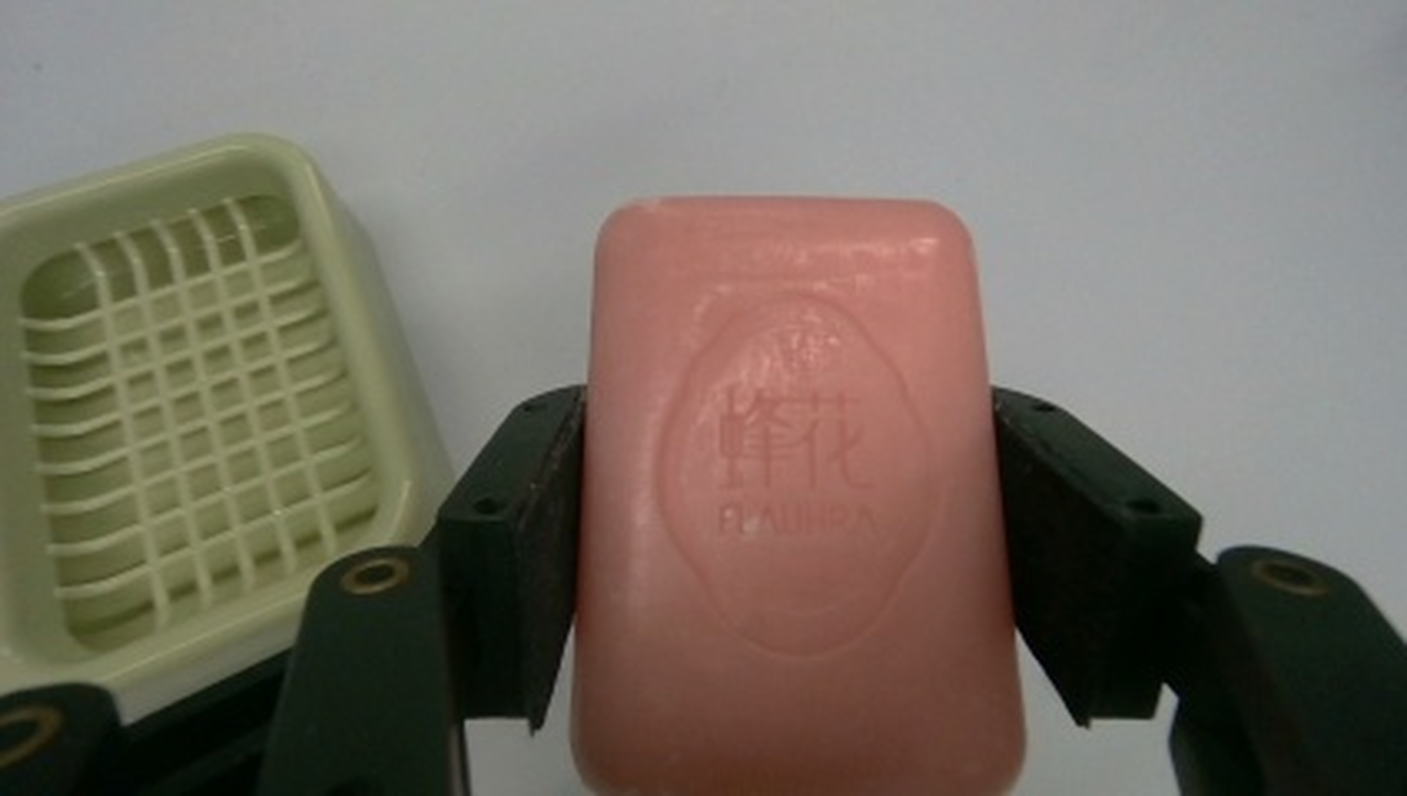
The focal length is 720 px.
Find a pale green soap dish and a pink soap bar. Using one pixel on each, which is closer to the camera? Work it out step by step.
Pale green soap dish: pixel (220, 456), depth ≈ 16.2 cm
Pink soap bar: pixel (798, 638), depth ≈ 7.5 cm
Compare the depths: 7.5 < 16.2
Answer: pink soap bar
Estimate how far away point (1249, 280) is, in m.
0.214
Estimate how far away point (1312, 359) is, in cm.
20.4
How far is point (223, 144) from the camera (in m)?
0.176
